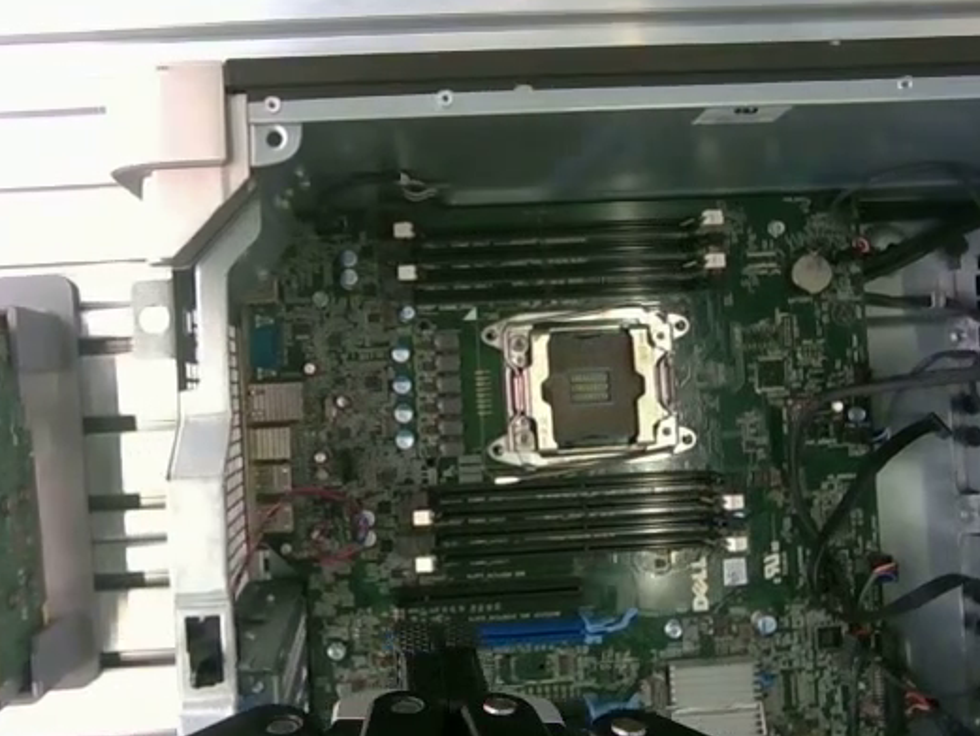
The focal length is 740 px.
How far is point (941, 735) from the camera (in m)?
0.362
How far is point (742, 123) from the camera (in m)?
0.243
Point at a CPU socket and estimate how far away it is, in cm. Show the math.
Position in the image: (585, 371)
Edge pixels: (506, 392), (672, 382)
Size in the image = sqrt((672 - 506)^2 + (392 - 382)^2) = 166 px
Actual size: about 8.1 cm
Distance from the camera = focal length * actual size / size in the image = 740 * 8.1 / 166 = 36.1 cm
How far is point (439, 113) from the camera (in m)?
0.214
